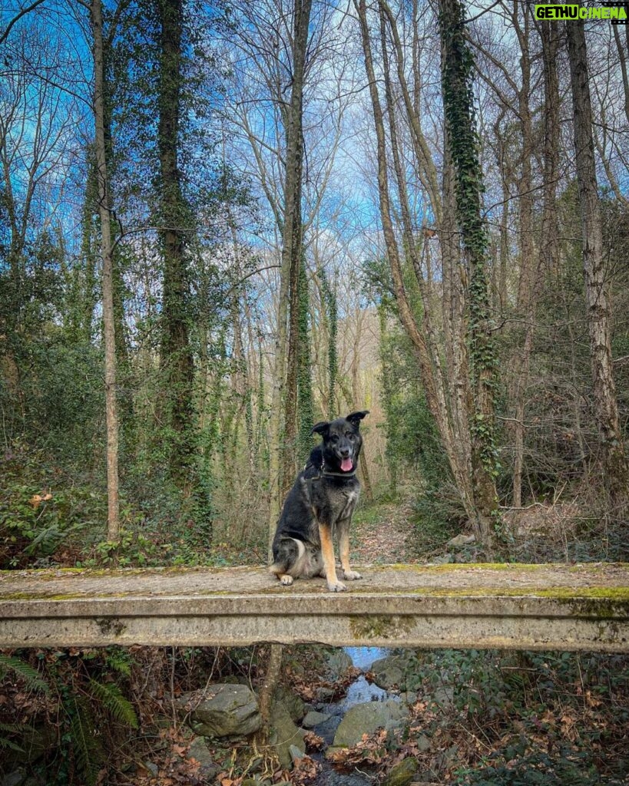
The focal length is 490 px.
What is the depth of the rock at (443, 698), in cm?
586.3
